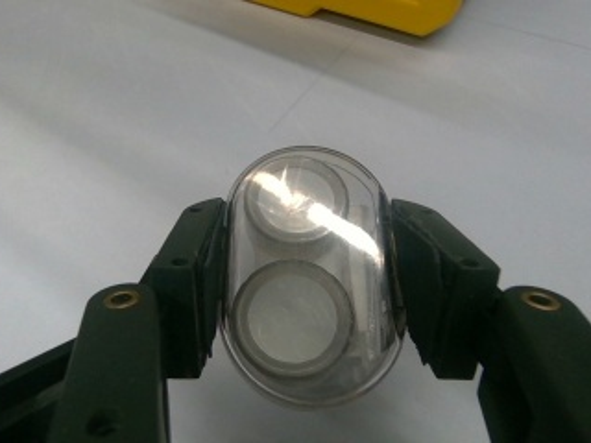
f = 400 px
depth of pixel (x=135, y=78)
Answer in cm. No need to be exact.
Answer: 20 cm
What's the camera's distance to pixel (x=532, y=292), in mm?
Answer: 70 mm
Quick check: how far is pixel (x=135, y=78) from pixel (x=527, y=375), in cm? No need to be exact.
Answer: 21 cm
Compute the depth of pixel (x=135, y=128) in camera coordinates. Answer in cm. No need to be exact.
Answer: 18 cm
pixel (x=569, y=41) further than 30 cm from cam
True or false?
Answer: False
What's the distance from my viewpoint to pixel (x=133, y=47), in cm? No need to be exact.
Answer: 22 cm
